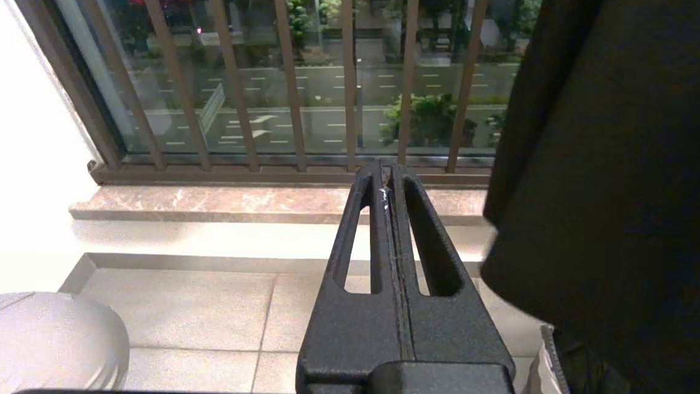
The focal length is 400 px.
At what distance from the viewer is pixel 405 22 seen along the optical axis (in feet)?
2.594

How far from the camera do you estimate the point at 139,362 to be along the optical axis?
1023mm

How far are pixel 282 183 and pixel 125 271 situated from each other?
1.935ft

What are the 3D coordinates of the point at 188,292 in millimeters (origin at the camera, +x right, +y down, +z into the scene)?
(-466, 275, 1159)

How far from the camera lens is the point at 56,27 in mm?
861

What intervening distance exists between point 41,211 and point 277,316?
2.172 feet

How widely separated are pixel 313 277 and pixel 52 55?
0.834m

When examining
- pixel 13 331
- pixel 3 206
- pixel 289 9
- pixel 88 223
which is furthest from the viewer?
pixel 88 223

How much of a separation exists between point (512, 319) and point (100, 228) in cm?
116.1

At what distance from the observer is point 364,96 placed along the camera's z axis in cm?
91.6

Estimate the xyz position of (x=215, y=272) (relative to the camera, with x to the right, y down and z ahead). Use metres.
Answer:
(-0.403, 0.226, 1.203)

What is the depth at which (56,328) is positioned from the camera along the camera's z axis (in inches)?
15.65

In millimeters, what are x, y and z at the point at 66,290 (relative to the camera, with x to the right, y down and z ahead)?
(-804, 264, 1134)

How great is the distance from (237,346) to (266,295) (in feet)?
0.516

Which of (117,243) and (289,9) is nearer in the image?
(289,9)

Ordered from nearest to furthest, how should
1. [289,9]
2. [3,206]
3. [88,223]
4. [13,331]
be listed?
[13,331], [289,9], [3,206], [88,223]

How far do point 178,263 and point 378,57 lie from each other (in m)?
0.829

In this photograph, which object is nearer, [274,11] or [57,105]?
[274,11]

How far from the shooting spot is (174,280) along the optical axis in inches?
46.74

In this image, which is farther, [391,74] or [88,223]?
[88,223]

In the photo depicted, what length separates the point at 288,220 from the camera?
1017 mm

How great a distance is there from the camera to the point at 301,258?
1145mm

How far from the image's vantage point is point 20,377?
0.361 meters
